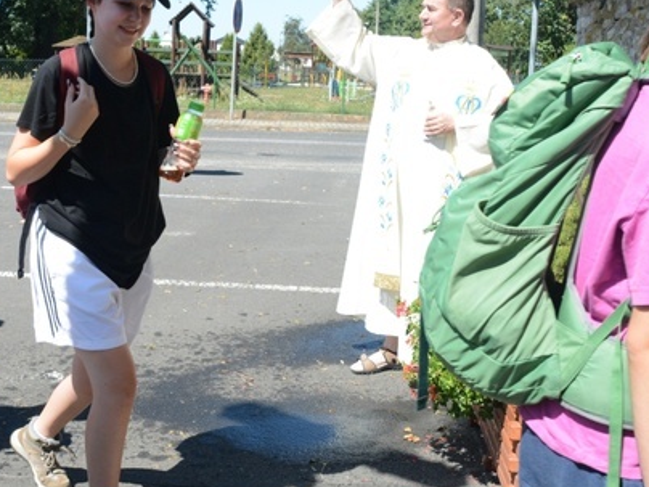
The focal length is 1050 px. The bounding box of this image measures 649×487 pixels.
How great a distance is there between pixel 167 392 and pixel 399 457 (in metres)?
1.30

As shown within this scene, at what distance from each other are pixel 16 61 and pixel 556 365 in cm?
3060

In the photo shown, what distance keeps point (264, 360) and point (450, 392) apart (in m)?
1.71

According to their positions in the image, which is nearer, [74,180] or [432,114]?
[74,180]

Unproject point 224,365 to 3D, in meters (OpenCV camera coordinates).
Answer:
(-0.54, 0.66, 5.69)

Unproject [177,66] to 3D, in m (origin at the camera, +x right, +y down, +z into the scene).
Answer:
(-4.15, -5.00, 29.33)

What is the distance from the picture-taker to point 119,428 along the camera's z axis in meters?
3.41

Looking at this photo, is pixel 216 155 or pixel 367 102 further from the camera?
pixel 367 102

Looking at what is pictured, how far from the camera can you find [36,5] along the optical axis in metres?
40.7

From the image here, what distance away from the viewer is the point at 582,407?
1.78 m

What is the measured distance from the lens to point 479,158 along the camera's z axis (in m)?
5.11

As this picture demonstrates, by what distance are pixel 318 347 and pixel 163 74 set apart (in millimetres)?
2831

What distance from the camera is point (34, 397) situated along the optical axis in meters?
4.99

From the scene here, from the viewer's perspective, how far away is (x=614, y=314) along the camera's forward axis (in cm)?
174

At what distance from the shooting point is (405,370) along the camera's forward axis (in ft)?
15.5

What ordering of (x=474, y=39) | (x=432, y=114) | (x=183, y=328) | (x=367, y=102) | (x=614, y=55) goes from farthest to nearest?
(x=367, y=102) > (x=474, y=39) > (x=183, y=328) > (x=432, y=114) > (x=614, y=55)

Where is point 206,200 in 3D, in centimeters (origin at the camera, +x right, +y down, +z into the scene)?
(-130, -48, 1151)

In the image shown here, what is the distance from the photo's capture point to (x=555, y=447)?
1.85m

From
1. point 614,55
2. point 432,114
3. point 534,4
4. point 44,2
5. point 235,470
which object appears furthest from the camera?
point 44,2

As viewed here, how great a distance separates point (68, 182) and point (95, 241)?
212 mm

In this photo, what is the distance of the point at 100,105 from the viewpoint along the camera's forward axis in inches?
130

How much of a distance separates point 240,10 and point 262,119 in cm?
365

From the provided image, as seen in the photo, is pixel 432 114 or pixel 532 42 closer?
pixel 432 114
